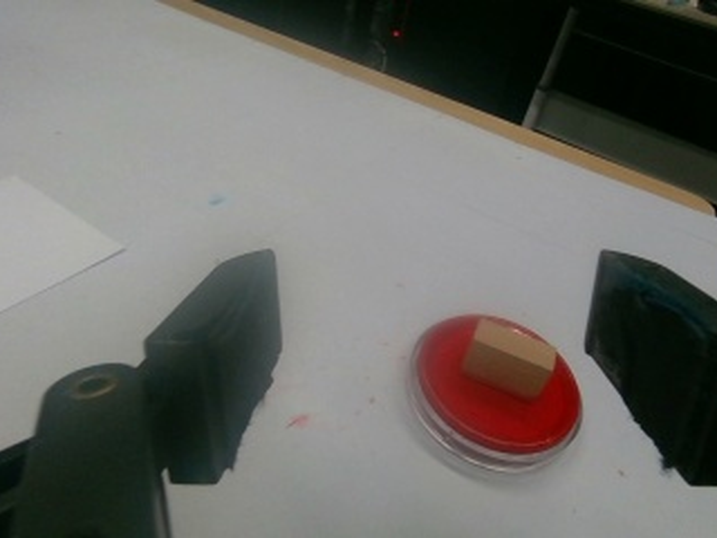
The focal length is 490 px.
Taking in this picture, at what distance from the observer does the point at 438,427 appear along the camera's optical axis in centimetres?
20.2

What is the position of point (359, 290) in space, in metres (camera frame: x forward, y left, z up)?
(0.272, -0.001, -0.012)

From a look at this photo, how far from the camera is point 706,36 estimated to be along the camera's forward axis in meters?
1.014

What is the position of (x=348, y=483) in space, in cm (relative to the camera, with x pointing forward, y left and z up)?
(18.7, 0.4, -8.2)

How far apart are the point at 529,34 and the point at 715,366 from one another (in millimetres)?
1837

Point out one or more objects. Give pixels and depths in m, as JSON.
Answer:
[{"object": "block", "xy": [509, 357], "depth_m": 0.200}, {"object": "dish", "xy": [498, 393], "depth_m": 0.211}]

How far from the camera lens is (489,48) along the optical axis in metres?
1.722

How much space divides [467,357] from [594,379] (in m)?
0.086

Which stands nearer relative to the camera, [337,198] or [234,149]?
[337,198]

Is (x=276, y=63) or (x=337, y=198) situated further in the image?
(x=276, y=63)

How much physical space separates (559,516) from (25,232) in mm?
292

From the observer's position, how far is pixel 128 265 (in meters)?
0.261

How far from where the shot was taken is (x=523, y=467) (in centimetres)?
19.7

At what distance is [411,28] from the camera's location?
6.141 feet

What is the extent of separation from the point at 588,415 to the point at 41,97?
43.4cm

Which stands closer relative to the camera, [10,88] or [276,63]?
[10,88]

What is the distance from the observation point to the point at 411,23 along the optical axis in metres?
1.863

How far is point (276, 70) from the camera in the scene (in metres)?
0.508
